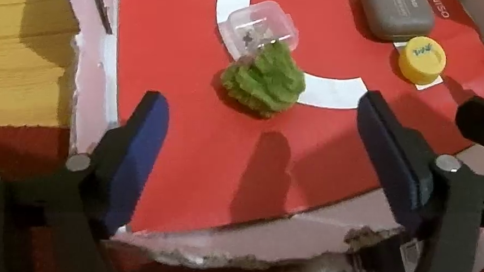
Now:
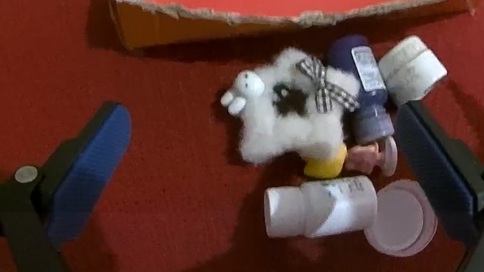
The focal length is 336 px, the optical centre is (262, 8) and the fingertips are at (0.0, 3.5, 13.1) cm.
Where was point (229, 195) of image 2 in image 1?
out of view
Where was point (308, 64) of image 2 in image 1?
out of view
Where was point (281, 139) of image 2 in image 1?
out of view
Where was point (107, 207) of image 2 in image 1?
out of view
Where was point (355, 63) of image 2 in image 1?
[402, 263]
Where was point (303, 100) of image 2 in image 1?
out of view
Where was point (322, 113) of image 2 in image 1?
out of view
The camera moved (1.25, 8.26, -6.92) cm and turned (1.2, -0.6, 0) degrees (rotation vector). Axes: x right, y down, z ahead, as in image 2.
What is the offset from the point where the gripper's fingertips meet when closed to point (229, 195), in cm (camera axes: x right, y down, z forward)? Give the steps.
In image 1: out of view, so can't triangulate
Depth by eye ≈ 14.2 cm
Right of the camera ≈ -1.6 cm
Down from the camera ≈ 8.9 cm
Offset = (right, down, depth) − fingertips = (-1.6, 8.9, 14.2) − (0.0, 3.5, 13.1) = (-1.6, 5.4, 1.1) cm
Between the fingers? no
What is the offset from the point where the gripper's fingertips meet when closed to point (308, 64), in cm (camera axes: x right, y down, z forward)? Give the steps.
In image 1: out of view, so can't triangulate
Depth by eye ≈ 16.7 cm
Right of the camera = (x − centre x) × depth ÷ focal length = (308 − 262) × 16.7 ÷ 336 = 2.3 cm
Down from the camera = (y − centre y) × depth ÷ focal length = (64 − 8) × 16.7 ÷ 336 = 2.8 cm
Offset = (right, down, depth) − fingertips = (2.3, 2.8, 16.7) − (0.0, 3.5, 13.1) = (2.3, -0.7, 3.6) cm
Between the fingers? no
